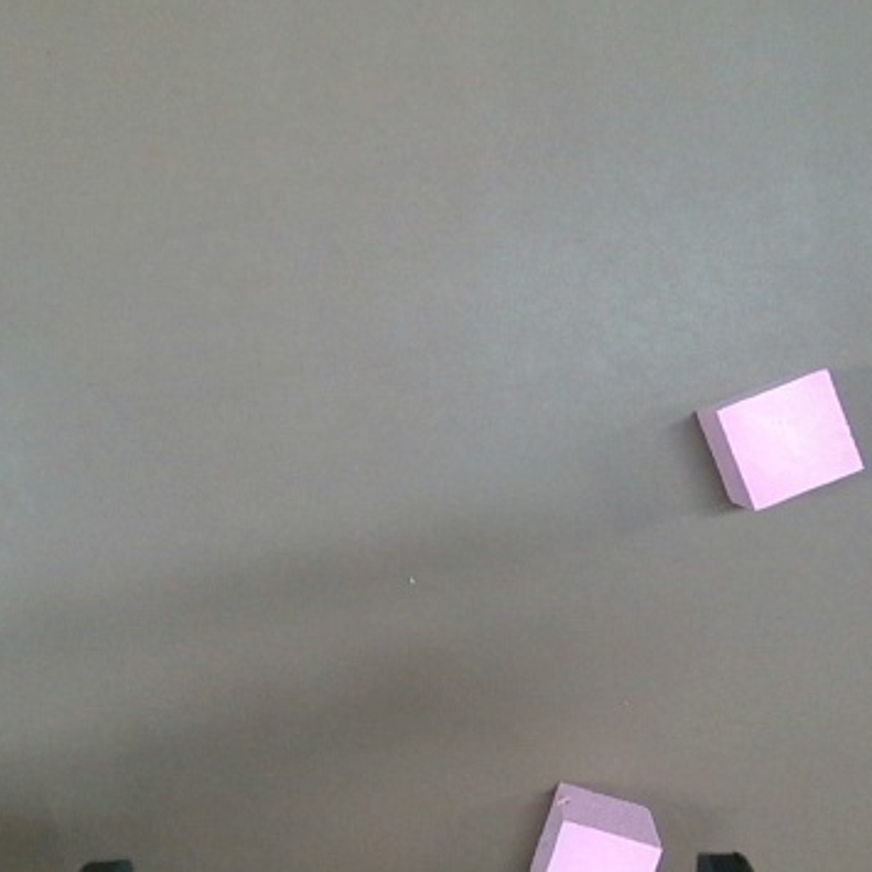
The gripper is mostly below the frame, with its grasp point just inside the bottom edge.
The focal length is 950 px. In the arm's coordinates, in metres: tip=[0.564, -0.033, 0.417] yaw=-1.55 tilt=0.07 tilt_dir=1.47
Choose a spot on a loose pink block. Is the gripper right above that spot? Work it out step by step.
Loose pink block: at (598, 863)
Where the gripper would land: (503, 545)
Offset right in the picture ≈ 0.055 m
Offset up in the picture ≈ -0.176 m
Picture right, in the arm's axes = (cos(yaw), sin(yaw)) = (cos(-1.55), sin(-1.55)) = (0.021, -1.000)
Picture up, in the arm's axes = (-sin(yaw), cos(yaw)) = (1.000, 0.021)
Move = offset right × picture right + offset up × picture up = 0.055 × (0.021, -1.000) + (-0.176) × (1.000, 0.021) = (-0.175, -0.059) m
New position = tip + move = (0.564, -0.033) + (-0.175, -0.059) = (0.389, -0.092) m
Distance to move = √((-0.175)² + (-0.059)²) = 0.185 m
Lined up (within 0.02 m)? 0.185 ≥ 0.02, so no
